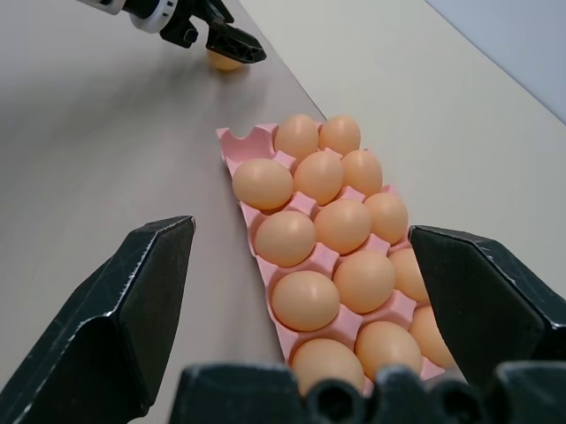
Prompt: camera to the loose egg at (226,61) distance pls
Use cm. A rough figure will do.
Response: Approx. 36 centimeters.

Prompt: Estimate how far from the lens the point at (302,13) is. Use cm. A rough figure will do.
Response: Approx. 52 centimeters.

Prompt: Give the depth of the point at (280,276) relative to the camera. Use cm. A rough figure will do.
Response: Approx. 22 centimeters.

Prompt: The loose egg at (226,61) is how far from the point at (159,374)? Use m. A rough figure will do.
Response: Approx. 0.35 meters.

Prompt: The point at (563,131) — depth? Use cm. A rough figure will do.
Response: Approx. 50 centimeters.

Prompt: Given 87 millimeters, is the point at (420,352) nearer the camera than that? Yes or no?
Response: No.

